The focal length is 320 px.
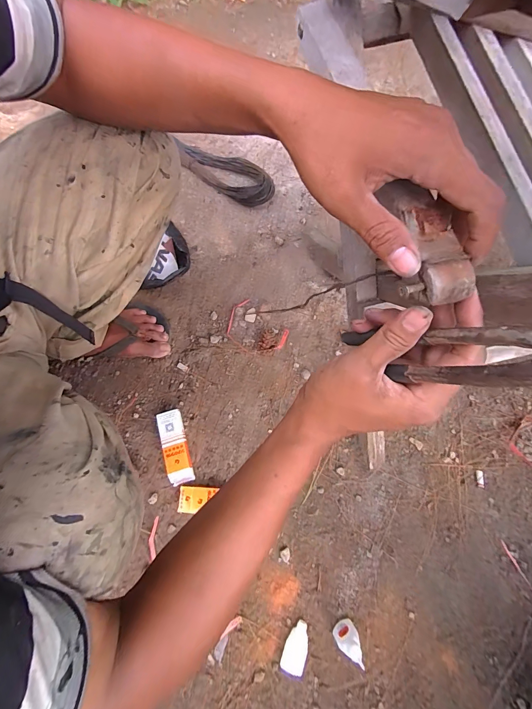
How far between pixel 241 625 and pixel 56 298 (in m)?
0.544

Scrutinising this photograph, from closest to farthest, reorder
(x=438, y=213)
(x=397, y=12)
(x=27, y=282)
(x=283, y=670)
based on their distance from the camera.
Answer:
1. (x=438, y=213)
2. (x=397, y=12)
3. (x=27, y=282)
4. (x=283, y=670)

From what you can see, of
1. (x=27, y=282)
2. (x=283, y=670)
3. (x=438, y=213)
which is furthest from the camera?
(x=283, y=670)

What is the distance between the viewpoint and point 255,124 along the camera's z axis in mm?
211

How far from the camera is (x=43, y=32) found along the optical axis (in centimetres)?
20.6

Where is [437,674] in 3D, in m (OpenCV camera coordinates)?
(0.237, 0.439, 0.518)

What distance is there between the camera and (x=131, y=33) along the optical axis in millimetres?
218

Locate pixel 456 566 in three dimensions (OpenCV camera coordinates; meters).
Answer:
(0.291, 0.320, 0.554)

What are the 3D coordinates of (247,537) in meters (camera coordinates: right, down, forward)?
(-0.016, 0.137, 0.265)

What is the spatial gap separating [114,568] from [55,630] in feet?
0.176

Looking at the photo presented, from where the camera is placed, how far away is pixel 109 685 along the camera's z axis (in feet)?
0.782

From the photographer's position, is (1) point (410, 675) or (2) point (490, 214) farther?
(1) point (410, 675)

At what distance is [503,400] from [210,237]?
2.179 feet

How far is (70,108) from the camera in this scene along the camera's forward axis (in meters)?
0.277

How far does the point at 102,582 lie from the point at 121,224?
1.094 ft

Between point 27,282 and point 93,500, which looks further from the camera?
point 27,282

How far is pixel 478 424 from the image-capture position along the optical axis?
0.608 meters

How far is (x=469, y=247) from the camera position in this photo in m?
0.203

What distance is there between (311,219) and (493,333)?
2.012 ft

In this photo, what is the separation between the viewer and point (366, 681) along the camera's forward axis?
51.7cm

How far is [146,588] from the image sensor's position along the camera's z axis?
0.911ft

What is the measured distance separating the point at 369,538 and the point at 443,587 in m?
0.119

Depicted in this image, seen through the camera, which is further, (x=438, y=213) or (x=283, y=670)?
(x=283, y=670)
